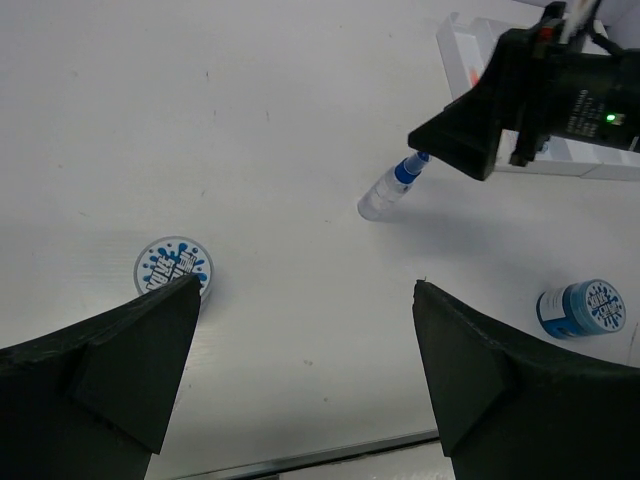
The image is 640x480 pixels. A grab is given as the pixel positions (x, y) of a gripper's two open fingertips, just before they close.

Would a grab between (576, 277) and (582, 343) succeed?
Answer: Yes

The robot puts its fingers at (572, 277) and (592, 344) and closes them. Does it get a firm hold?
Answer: Yes

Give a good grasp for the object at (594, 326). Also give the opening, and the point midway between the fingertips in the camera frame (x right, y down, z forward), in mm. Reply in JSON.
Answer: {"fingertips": [[569, 276], [594, 344]], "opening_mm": 84, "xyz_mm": [322, 81, 479]}

